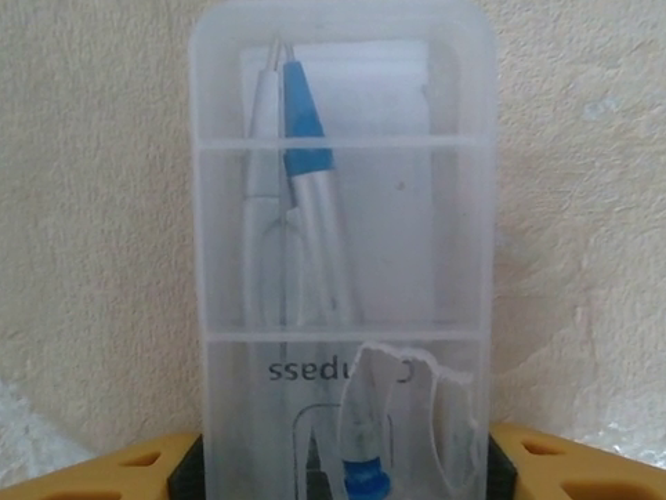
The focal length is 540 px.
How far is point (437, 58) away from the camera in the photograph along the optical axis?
0.075 m

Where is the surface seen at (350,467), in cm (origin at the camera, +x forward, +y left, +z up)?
(7.5, -0.2, -3.0)

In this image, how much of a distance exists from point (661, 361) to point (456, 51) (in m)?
0.061

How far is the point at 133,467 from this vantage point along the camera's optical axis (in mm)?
76

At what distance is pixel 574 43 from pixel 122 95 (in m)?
0.072

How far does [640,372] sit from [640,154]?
3.6 centimetres

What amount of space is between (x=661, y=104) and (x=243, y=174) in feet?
0.217

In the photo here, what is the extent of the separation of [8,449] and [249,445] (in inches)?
1.90

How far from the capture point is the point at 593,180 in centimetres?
8.7

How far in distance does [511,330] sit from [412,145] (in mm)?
36

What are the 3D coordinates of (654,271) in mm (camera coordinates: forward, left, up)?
(88, -52, -4)

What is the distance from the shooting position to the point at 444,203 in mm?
75

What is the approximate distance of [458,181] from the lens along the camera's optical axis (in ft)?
0.247

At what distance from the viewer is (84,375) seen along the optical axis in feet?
0.300

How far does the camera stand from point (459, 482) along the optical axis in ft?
0.250

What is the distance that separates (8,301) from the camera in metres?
0.090

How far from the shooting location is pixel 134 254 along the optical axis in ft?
0.292

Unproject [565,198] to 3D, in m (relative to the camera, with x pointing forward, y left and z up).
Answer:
(0.087, -0.037, 0.008)
